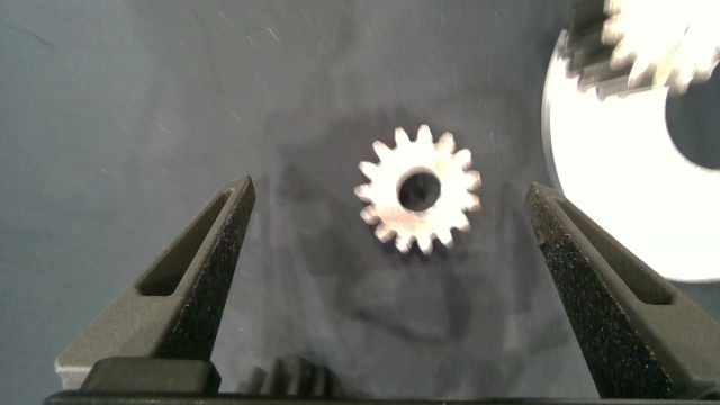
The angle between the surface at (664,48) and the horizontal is 7 degrees.
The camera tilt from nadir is 8 degrees.
